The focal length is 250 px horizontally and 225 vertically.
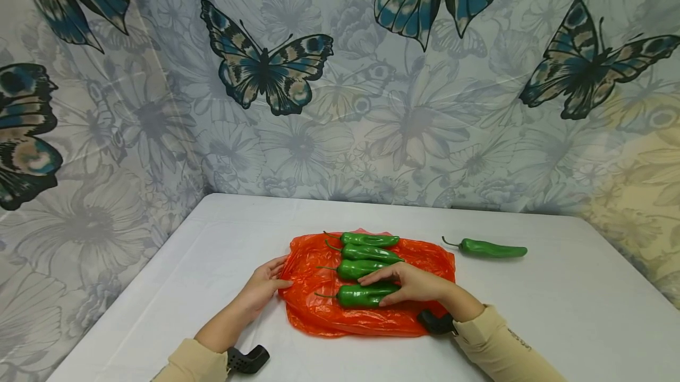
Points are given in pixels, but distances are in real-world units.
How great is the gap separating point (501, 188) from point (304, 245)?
1.743 feet

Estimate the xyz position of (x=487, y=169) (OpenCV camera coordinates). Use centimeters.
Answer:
(38.5, -5.9, 61.5)

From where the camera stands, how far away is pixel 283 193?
2.277ft

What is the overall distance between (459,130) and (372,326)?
0.436 meters

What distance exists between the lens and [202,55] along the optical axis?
471 millimetres

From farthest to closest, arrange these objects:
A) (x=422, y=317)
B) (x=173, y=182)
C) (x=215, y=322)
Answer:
(x=173, y=182) → (x=422, y=317) → (x=215, y=322)

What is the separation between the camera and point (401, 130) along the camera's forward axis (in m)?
0.530

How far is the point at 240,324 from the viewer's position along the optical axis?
36.9cm

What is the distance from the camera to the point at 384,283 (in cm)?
43.9

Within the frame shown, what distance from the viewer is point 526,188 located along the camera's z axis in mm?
612

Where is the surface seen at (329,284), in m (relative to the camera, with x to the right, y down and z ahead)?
(-0.005, 0.196, 0.470)

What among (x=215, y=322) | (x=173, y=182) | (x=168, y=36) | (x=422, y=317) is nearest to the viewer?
(x=215, y=322)

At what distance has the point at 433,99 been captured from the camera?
486 millimetres

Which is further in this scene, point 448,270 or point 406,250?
point 406,250

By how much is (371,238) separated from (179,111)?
0.544 meters

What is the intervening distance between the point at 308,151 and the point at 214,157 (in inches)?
9.75

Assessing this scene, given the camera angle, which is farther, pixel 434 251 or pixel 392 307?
pixel 434 251

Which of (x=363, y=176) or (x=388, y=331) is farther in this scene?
(x=363, y=176)

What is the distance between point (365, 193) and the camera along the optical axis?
69.7 centimetres

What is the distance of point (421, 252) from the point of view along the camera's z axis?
51.3 centimetres

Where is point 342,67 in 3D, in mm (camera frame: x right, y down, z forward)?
(21, -267, 483)

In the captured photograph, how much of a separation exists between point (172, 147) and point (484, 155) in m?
0.734

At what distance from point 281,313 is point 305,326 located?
5.2 cm
